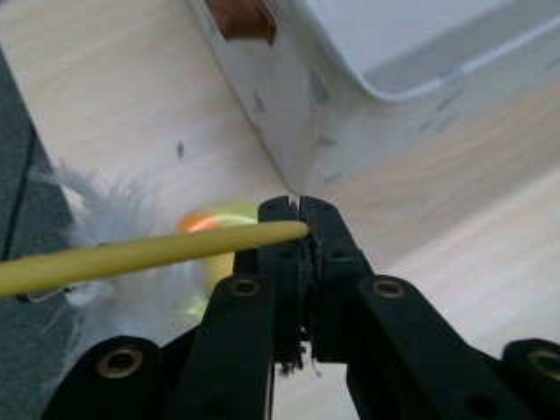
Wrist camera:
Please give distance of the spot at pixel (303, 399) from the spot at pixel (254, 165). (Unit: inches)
8.2 in

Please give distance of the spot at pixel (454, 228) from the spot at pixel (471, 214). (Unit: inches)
0.9 in

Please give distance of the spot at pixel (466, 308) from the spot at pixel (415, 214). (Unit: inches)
3.8 in

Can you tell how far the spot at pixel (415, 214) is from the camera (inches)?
14.3 in

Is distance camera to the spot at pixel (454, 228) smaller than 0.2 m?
no

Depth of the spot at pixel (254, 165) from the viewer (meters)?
0.356 m

